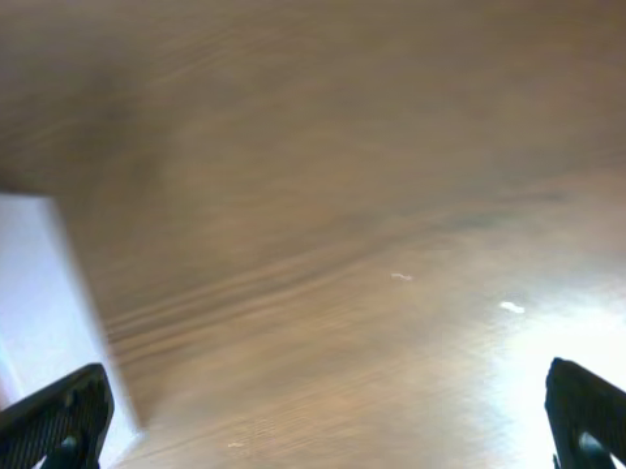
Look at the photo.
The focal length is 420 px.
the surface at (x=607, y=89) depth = 0.289 m
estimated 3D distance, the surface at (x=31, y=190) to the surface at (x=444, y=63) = 0.312 m
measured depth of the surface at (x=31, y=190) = 0.310 m
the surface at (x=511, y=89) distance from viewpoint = 0.292 m
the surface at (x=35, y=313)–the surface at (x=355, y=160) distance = 0.229 m
